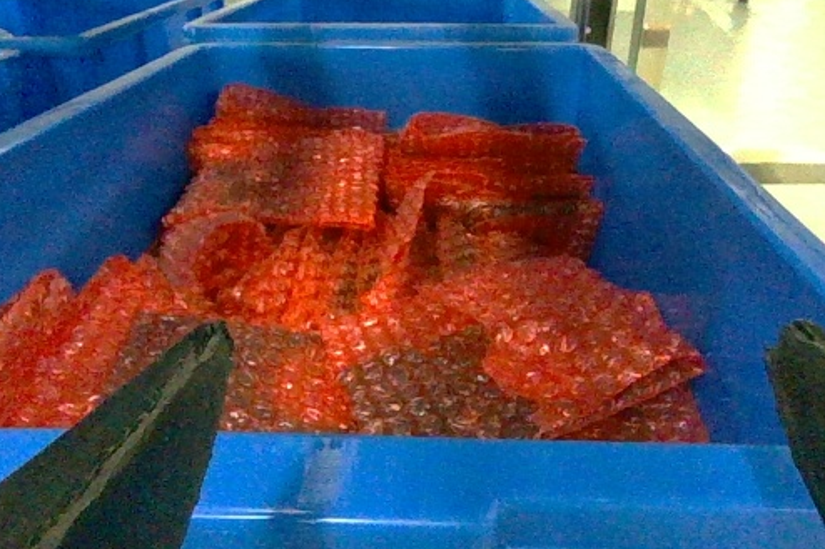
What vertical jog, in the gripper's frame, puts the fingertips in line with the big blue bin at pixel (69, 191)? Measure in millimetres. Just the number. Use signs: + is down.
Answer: 113
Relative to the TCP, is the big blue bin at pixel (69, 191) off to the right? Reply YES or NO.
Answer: NO
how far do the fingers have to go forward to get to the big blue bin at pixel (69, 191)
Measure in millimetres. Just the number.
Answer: 232
